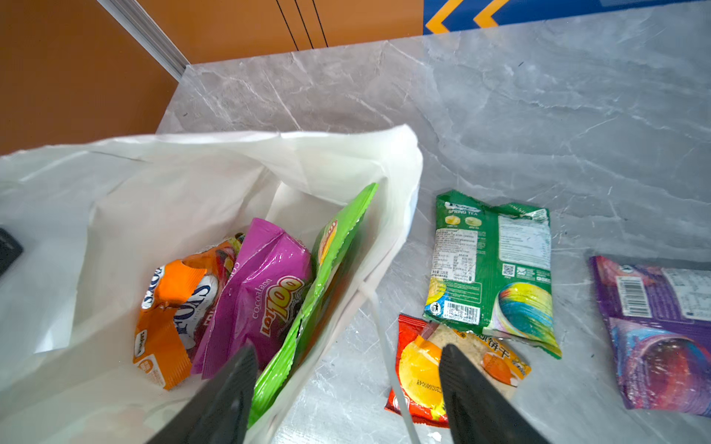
> To swap the places of the red packet near (x=419, y=369) and the orange packet near (x=169, y=307), which way in the image must the red packet near (x=419, y=369) move, left or right?
left
> If a detector's box slid from the orange packet near (x=169, y=307) onto the red packet near (x=419, y=369) by mistake, did it slide left or right?
right
